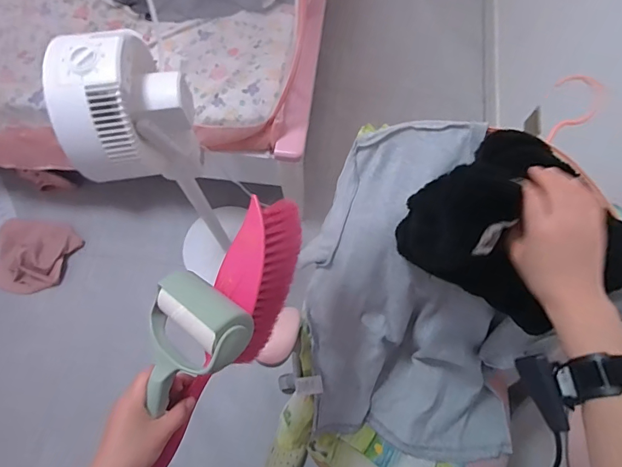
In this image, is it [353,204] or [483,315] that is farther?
[483,315]

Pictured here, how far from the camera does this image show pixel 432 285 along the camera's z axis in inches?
23.25

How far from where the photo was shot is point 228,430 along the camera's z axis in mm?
1264

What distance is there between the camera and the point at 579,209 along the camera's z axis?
0.43 m

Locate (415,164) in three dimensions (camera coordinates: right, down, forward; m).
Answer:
(0.131, -0.086, 0.544)

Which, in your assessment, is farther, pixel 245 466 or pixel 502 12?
pixel 502 12

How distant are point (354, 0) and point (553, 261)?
1763 mm

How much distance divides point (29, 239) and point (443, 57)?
172.2 cm

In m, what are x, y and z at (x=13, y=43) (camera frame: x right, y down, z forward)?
(-0.794, -0.506, 1.136)

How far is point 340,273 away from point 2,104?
101.5 cm

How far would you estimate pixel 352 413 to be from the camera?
79.6cm

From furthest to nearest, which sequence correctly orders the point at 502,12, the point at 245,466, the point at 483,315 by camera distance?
the point at 502,12 → the point at 245,466 → the point at 483,315

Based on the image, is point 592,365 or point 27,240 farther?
point 27,240

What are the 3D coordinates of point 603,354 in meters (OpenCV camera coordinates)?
(0.251, 0.105, 0.372)

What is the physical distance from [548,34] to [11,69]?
1.64 m

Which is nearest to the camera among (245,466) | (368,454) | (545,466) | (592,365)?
(592,365)

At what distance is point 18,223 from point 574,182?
172.3cm

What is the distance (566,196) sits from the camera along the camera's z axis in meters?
0.44

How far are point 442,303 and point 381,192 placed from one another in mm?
196

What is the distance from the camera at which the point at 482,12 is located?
5.849 ft

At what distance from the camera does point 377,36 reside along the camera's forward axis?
1850 millimetres

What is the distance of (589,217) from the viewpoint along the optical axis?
1.400ft

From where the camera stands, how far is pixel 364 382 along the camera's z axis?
779 millimetres
